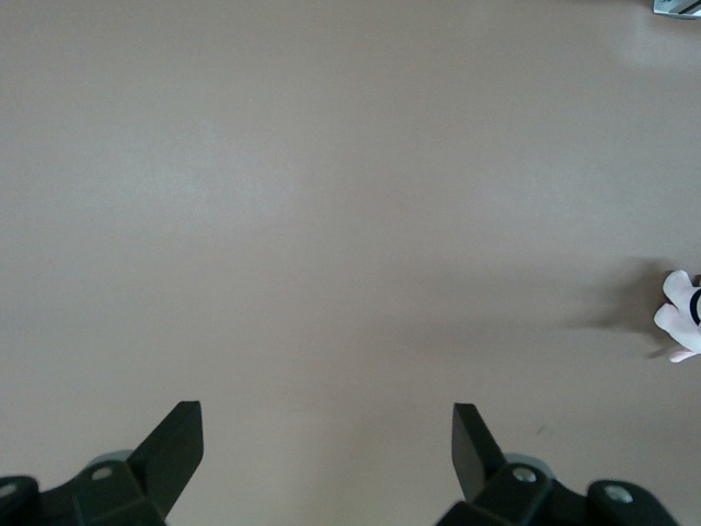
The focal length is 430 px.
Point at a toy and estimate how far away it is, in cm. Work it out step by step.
Pixel: (677, 317)
Opposite edges: (677, 271), (677, 362)
Size in pixels = 362 − 271 = 91 px
Physical size ≈ 13.9 cm
Distance = focal length × physical size / size in pixels = 430 × 13.9 / 91 = 65.7 cm
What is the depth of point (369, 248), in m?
0.639
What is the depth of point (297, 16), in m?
0.599
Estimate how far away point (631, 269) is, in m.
0.660
